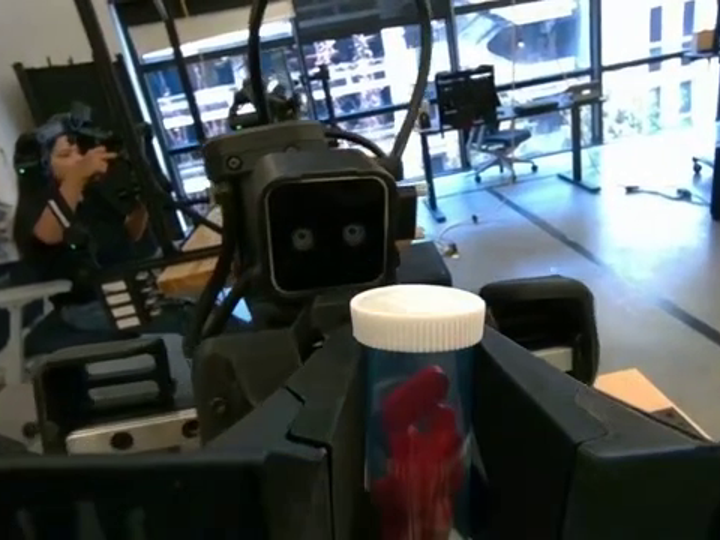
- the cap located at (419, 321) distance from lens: 8.7cm.
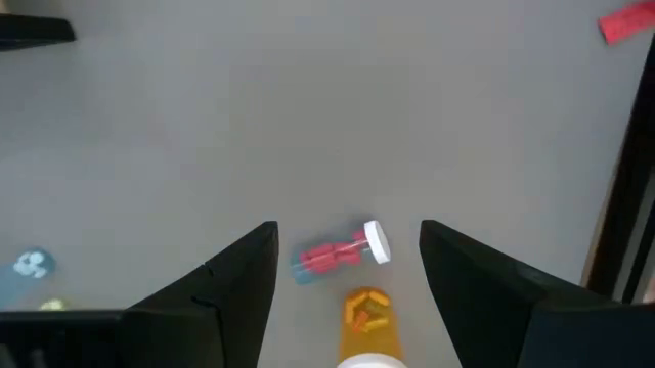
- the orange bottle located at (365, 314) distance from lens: 23.9cm.
